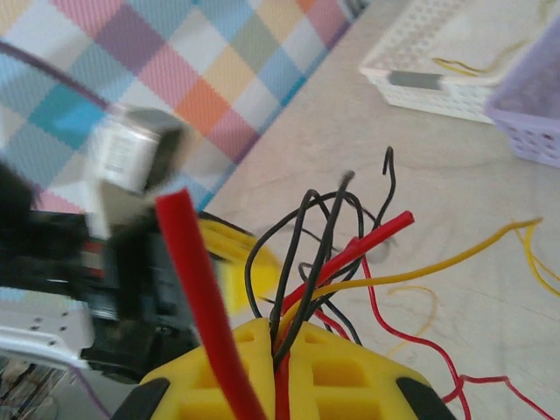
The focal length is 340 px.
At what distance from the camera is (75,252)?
20.7 centimetres

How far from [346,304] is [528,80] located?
295mm

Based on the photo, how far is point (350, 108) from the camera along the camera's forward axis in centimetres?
59.4

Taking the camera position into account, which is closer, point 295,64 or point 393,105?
point 393,105

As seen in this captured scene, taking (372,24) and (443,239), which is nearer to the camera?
(443,239)

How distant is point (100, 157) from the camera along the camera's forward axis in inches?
7.04

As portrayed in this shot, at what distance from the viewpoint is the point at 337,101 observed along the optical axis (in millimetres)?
627

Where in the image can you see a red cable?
(206, 289)

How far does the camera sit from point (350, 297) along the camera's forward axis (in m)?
0.402

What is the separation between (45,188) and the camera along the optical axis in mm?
617

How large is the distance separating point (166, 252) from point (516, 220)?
32.6cm

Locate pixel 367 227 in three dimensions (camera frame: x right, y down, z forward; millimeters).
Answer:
(117, 20, 438)

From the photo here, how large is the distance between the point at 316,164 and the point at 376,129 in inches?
4.33

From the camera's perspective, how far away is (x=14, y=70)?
540mm

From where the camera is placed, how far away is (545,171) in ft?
1.103

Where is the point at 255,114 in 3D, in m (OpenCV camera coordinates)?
(-0.045, -0.220, 0.777)

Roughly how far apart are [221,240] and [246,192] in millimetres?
454

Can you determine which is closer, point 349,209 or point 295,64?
point 349,209
